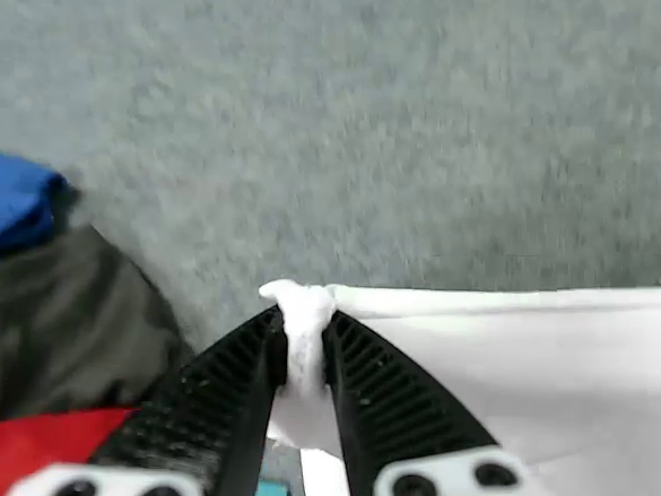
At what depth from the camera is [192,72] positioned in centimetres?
32.8

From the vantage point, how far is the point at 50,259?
0.919 ft

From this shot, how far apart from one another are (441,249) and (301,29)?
168mm

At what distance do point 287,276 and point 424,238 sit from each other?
7.8cm

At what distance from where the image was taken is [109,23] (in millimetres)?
347

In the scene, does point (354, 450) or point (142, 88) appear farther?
point (142, 88)

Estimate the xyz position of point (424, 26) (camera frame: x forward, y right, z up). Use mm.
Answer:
(315, 58, 137)

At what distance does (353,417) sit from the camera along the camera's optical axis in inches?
3.73

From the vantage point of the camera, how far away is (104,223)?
0.307 m

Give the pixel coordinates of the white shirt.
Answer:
[521,363]

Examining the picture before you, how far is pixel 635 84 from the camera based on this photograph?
0.931 feet

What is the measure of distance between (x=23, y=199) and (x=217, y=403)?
26.5 centimetres

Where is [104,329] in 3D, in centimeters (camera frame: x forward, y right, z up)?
(26.7, -11.7, -4.2)

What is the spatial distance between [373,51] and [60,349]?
0.801 ft

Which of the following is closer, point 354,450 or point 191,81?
point 354,450

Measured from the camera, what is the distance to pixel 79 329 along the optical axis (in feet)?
0.881

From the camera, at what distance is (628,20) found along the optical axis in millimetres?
296

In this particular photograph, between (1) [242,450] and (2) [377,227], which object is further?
(2) [377,227]
